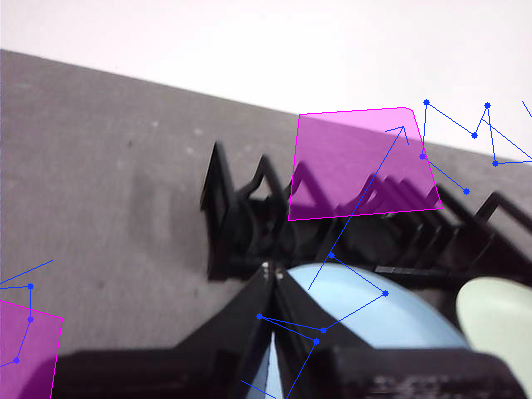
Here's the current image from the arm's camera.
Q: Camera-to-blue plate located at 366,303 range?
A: around 36.2 cm
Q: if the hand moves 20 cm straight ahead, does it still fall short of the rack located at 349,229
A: yes
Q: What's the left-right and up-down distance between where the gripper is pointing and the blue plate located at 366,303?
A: right 9.0 cm, down 14.8 cm
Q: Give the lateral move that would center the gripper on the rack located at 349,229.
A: right 9.1 cm
